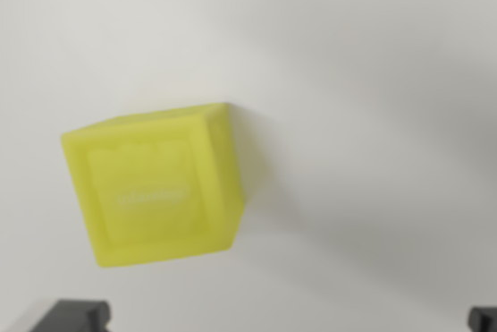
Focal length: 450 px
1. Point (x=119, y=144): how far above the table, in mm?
50
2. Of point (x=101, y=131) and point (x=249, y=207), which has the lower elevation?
point (x=249, y=207)
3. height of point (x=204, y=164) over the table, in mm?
50
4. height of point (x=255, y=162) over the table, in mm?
0
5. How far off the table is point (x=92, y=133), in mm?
50
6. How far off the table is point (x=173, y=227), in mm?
51
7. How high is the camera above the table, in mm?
220
